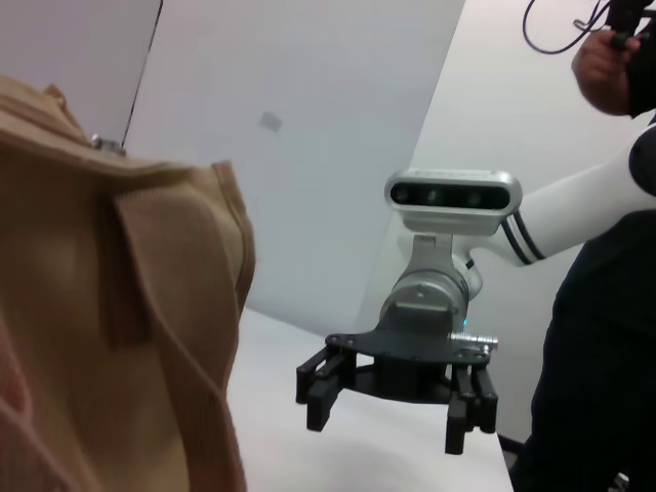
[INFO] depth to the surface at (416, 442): 60.7 centimetres
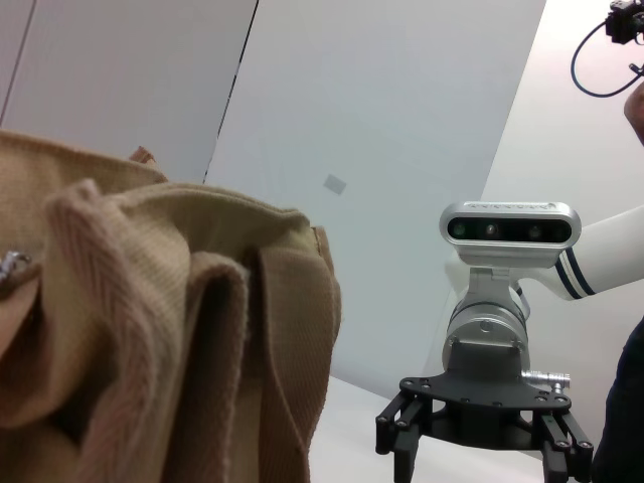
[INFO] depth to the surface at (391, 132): 90.6 centimetres
